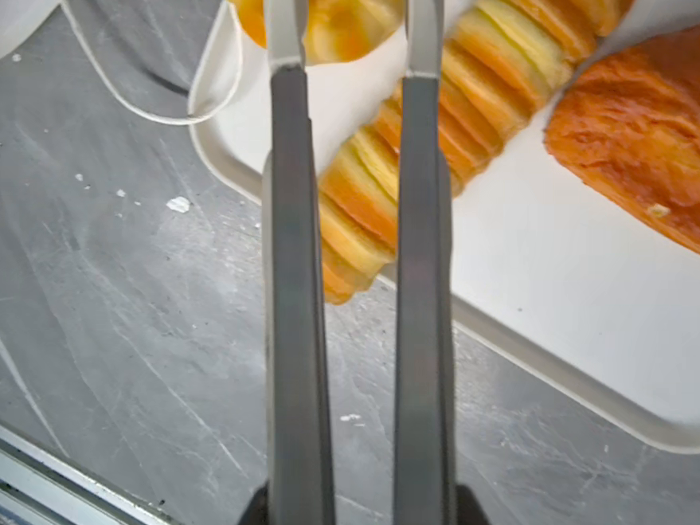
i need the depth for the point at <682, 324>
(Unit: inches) 10 in
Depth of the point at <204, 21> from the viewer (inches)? 10 in
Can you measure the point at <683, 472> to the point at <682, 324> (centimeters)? 8 cm
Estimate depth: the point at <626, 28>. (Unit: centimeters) 22 cm
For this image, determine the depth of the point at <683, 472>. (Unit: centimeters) 28 cm
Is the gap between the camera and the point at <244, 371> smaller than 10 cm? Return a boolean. False
